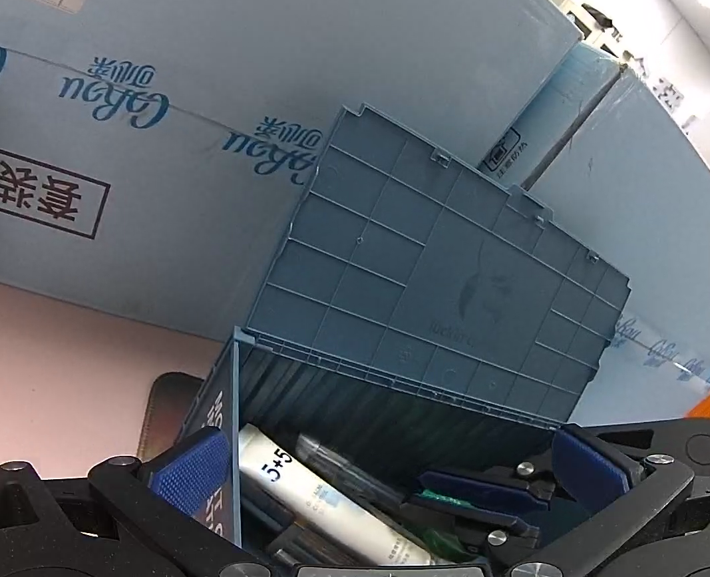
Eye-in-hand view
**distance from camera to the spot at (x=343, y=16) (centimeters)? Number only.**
19

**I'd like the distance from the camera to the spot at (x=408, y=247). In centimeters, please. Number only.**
21

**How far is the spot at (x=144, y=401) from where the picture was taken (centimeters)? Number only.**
25

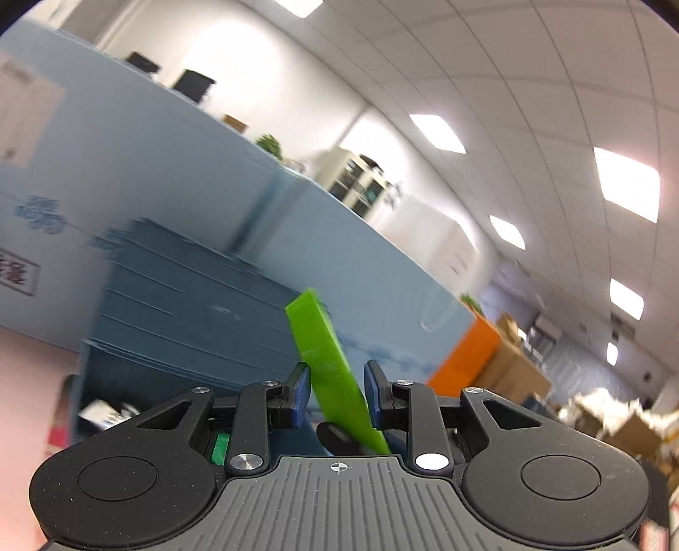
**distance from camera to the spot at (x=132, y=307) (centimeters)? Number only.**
20

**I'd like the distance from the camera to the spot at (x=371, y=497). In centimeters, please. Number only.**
5

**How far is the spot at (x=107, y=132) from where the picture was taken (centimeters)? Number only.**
18

